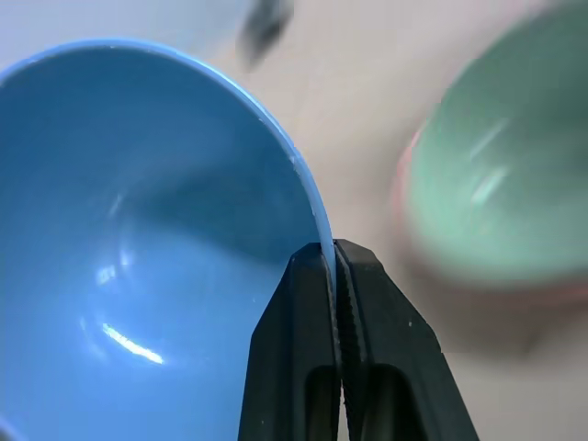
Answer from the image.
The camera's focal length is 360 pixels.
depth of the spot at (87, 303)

Its depth is about 14 centimeters.

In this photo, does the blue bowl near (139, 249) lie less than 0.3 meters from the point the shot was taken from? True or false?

True

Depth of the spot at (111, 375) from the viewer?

I'd say 14 centimeters.

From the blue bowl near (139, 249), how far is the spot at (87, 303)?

3 centimeters

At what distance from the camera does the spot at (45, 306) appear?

Close to 14 centimeters.

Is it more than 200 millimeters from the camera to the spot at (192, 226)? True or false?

False

